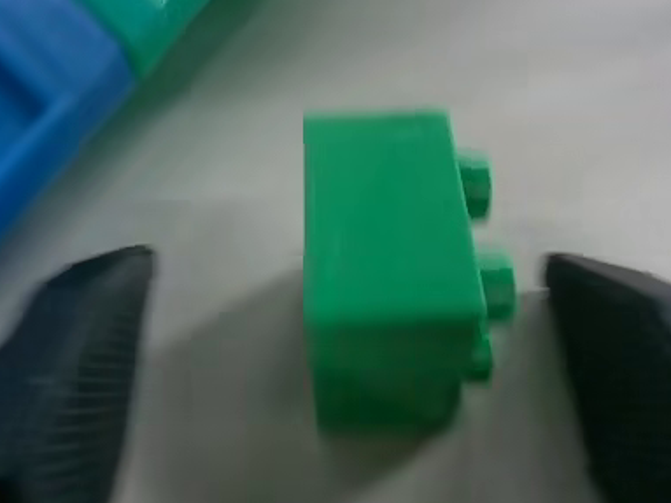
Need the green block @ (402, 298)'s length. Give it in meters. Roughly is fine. 0.05 meters
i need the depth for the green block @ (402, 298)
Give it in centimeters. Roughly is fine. 8 centimeters
